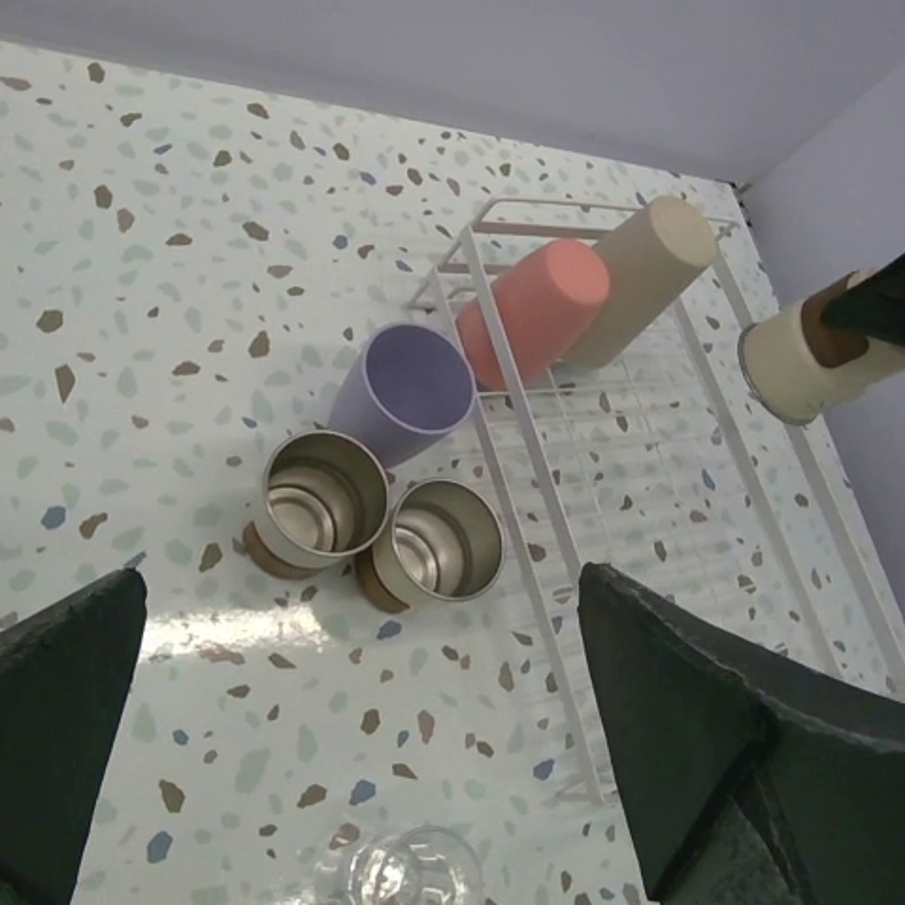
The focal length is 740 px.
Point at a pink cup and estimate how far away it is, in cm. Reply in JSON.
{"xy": [553, 293], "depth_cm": 47.1}
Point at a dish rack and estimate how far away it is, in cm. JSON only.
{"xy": [649, 423], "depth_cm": 67.7}
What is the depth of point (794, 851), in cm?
7.1
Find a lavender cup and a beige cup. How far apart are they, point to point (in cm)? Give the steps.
Lavender cup: at (406, 394), depth: about 51.2 cm
Beige cup: at (440, 547), depth: about 52.1 cm
Offset across the image: about 11.0 cm
Depth offset = 52.1 - 51.2 = 0.9 cm
Distance = sqrt(offset across the image^2 + depth offset^2) = sqrt(11.0^2 + 0.9^2) = 11.0 cm
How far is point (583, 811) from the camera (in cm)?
50.7
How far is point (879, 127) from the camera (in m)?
0.791
